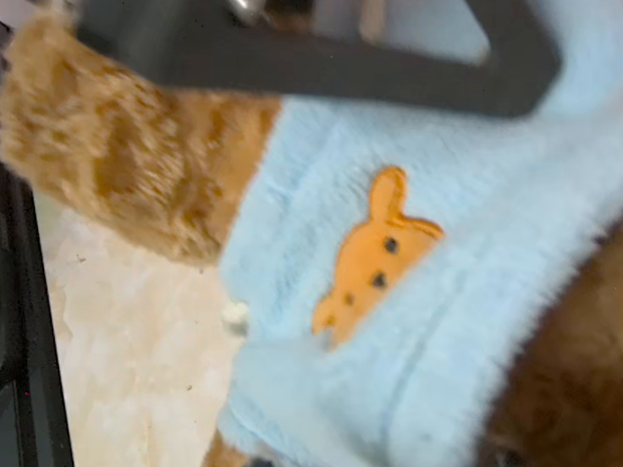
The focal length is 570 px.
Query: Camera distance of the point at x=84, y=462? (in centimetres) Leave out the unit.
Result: 26.6
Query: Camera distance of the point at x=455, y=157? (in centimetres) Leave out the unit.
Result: 12.0
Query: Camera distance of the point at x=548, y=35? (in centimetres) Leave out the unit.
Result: 11.1
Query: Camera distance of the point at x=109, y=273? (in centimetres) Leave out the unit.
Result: 31.2
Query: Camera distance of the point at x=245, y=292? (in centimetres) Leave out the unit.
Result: 16.2
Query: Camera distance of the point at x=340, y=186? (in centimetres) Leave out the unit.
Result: 13.9
